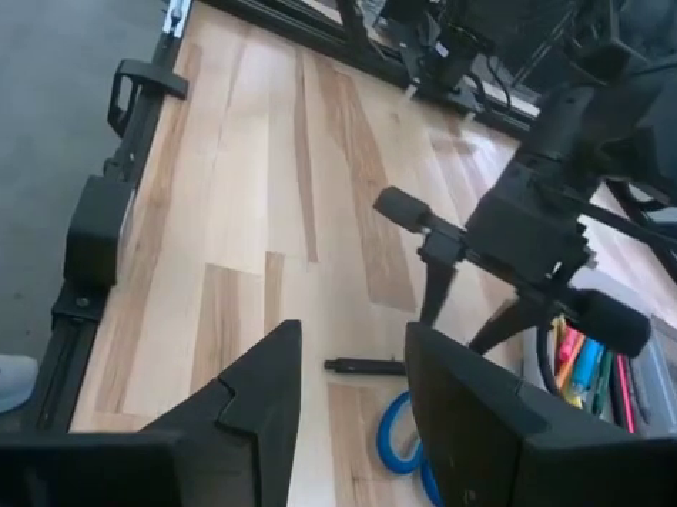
For the TCP to aim directly at the box at pixel (652,372), the required in-plane correction is 30.2 centimetres right and 18.9 centimetres down.
For the TCP to aim directly at the pen at pixel (365,366), the required in-plane correction is 2.7 centimetres right and 12.6 centimetres down.
Looking down the gripper's axis, the fingertips are behind the pen at pixel (365,366) by 17.7 centimetres.
Looking through the camera, the box at pixel (652,372) is about 41.9 centimetres away.
